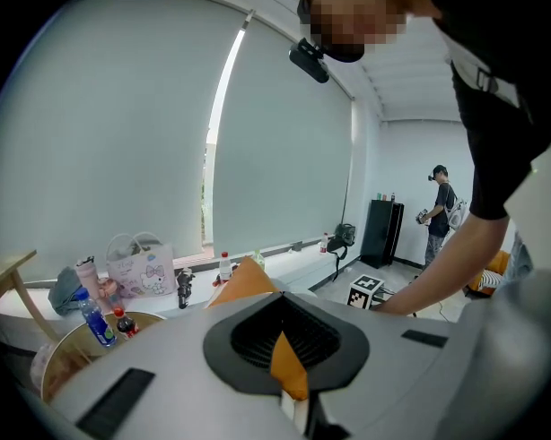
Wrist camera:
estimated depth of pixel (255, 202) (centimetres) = 90.5
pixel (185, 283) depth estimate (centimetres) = 60.7
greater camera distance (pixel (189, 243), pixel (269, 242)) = pixel (269, 242)
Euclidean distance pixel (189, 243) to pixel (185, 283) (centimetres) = 24.8
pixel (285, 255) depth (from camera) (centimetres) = 119.4
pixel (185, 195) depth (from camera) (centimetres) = 67.9
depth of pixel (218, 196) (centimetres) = 74.8
